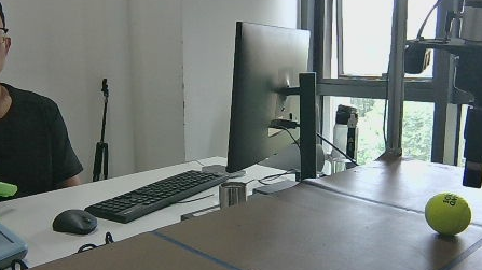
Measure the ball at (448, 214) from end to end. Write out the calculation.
Actual size ≈ 6.5 cm
Opposite edges: (448, 193), (448, 235)
Size in pixels = 235 − 193 = 42 px
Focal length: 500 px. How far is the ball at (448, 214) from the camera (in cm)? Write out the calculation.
Distance = focal length × actual size ÷ size in pixels = 500 × 6.5 ÷ 42 = 77.4 cm
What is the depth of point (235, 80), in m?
1.032
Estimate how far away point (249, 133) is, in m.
1.107
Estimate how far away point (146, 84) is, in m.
2.634
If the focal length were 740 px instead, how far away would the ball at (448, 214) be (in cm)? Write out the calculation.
Distance = focal length × actual size ÷ size in pixels = 740 × 6.5 ÷ 42 = 114.5 cm
